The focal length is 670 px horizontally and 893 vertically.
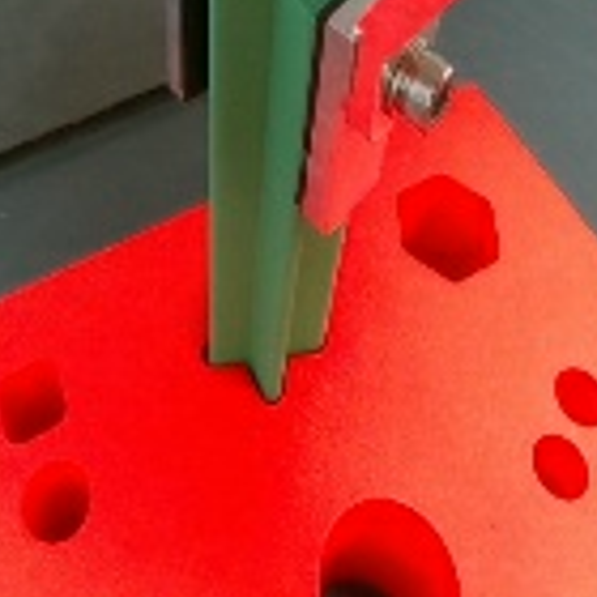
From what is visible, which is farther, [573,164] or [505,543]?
[573,164]

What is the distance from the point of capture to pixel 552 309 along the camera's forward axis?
8.66 inches

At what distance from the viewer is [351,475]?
188 mm

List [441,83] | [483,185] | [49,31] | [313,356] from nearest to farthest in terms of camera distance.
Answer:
[441,83] < [313,356] < [483,185] < [49,31]

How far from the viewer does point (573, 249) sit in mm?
232

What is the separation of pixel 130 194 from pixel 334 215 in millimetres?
177

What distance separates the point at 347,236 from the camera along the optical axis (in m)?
0.227

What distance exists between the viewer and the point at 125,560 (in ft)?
0.562

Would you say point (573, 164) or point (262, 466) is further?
point (573, 164)

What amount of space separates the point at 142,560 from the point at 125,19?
0.205 m

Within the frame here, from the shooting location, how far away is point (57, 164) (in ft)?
0.976

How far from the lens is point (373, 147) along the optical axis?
0.134 metres

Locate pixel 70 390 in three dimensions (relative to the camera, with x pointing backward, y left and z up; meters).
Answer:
(-0.191, 0.067, -0.020)

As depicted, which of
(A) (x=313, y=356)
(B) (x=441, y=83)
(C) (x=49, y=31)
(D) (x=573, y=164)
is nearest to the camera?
(B) (x=441, y=83)

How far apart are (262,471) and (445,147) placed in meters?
0.118

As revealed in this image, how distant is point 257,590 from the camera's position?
0.563 feet

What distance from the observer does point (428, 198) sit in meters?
0.246

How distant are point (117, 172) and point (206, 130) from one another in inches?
1.81

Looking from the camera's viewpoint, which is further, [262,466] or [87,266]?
[87,266]

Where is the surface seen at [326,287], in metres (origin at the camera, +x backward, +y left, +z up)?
(-0.183, -0.007, 0.002)

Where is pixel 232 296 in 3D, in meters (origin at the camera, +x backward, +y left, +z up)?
(-0.179, 0.018, 0.001)

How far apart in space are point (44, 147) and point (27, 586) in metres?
0.181

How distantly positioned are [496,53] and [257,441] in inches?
9.42
